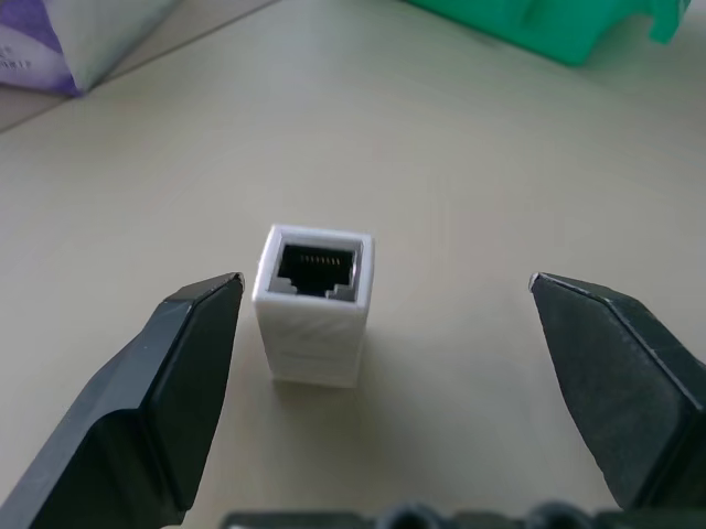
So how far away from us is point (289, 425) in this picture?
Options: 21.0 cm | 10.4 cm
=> 10.4 cm
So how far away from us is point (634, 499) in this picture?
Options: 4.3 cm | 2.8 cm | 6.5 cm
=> 6.5 cm
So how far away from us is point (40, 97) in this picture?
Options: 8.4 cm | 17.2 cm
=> 17.2 cm
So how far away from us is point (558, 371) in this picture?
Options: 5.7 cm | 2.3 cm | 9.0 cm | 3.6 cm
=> 9.0 cm
